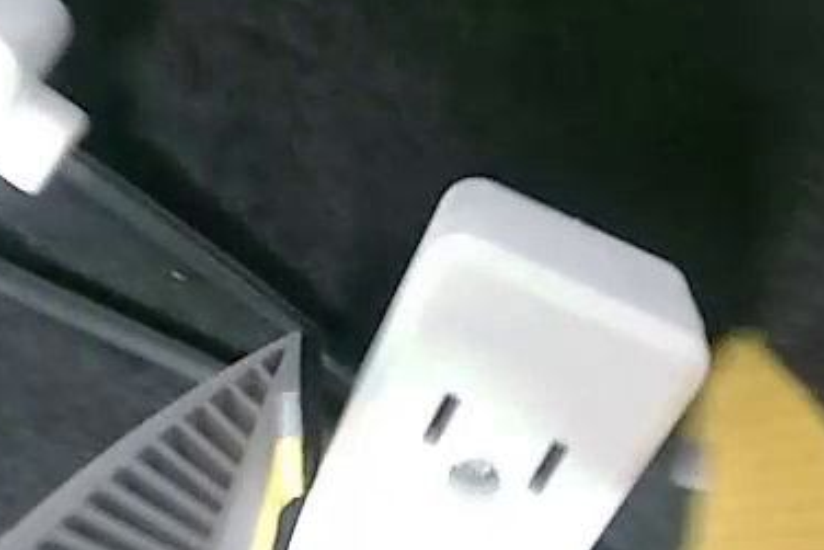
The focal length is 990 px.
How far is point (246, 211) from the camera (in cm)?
12.7
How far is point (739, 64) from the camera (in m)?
0.108
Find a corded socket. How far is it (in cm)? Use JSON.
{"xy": [535, 362], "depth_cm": 9.9}
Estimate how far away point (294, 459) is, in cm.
11.2
